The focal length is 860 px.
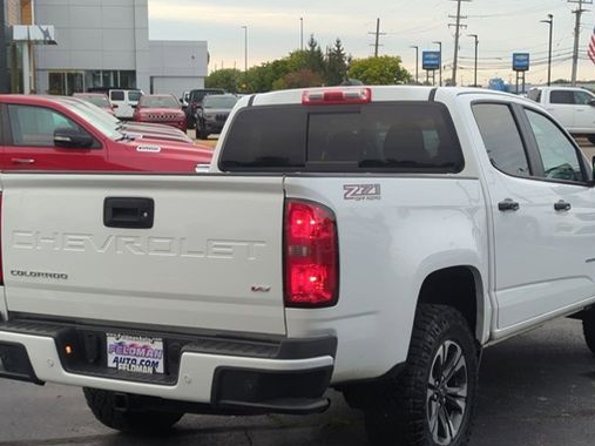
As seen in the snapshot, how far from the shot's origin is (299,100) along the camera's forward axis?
17.2ft

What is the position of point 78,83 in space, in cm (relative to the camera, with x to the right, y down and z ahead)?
(-1280, -811, 5085)

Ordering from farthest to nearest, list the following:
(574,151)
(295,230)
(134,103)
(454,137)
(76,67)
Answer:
(76,67)
(134,103)
(574,151)
(454,137)
(295,230)

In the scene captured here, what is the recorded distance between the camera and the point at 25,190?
391 cm

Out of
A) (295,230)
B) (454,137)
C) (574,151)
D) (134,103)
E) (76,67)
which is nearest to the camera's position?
(295,230)

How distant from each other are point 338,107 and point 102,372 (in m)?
2.22

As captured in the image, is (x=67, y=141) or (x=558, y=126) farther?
(x=67, y=141)

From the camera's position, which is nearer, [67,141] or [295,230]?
[295,230]

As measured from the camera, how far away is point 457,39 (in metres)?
12.9

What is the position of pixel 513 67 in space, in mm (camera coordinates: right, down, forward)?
(14331, -10315, 57430)

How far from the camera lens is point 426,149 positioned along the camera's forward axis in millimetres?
4873

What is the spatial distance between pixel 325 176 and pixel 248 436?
1993mm

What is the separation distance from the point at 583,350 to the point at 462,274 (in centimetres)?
278

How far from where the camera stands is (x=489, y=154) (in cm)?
488

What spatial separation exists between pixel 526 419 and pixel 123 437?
92.2 inches

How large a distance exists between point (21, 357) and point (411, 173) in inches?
90.8

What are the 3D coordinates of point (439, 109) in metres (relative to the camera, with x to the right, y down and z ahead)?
(0.79, -0.63, 4.82)

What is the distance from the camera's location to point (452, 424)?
4262 mm

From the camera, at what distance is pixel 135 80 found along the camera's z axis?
5393cm

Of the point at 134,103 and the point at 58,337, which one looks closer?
the point at 58,337

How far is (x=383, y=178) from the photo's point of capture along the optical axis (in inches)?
149

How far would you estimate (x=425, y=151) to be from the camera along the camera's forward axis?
4.87 meters

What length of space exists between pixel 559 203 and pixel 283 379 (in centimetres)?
266
